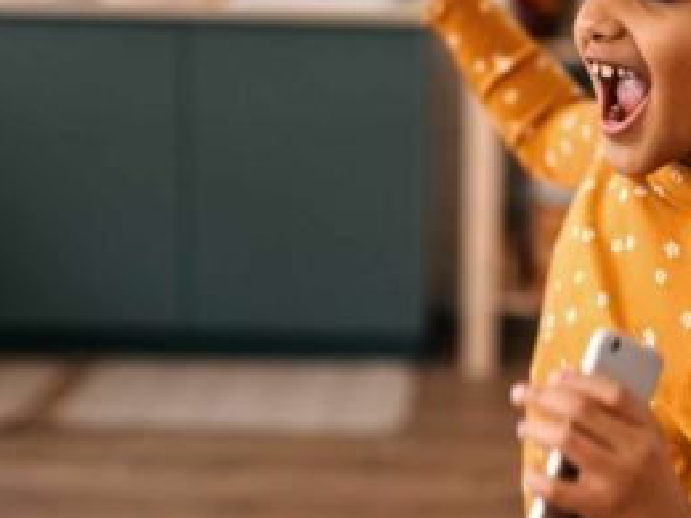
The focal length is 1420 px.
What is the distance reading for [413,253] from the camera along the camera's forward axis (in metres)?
3.64

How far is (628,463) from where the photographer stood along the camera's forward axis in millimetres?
656

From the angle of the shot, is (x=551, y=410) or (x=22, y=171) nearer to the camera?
(x=551, y=410)

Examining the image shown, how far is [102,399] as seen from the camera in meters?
3.49

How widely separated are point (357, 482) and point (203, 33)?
126cm

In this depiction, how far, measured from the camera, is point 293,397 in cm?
348

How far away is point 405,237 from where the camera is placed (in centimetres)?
364

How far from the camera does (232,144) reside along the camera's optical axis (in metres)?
3.65

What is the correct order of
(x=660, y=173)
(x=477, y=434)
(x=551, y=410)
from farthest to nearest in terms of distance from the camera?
(x=477, y=434) > (x=660, y=173) > (x=551, y=410)

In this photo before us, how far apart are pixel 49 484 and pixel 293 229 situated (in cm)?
99

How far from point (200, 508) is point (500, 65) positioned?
1785mm

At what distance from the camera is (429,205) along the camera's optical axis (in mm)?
3757

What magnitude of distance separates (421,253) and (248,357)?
0.55 metres

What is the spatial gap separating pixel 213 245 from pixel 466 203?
667mm

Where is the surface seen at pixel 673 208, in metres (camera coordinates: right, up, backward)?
(0.22, 0.03, -0.92)

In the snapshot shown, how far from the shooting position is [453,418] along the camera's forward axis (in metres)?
3.33

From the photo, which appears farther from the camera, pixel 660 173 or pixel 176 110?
pixel 176 110

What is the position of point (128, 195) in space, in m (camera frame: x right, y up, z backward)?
(-0.55, 0.16, -3.70)

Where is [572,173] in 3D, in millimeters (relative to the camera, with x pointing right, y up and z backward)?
(190, 71, -1178)

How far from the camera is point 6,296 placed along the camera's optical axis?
3.77 metres

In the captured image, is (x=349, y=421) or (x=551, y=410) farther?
(x=349, y=421)

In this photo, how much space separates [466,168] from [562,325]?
8.97ft

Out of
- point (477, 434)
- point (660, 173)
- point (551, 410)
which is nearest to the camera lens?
point (551, 410)
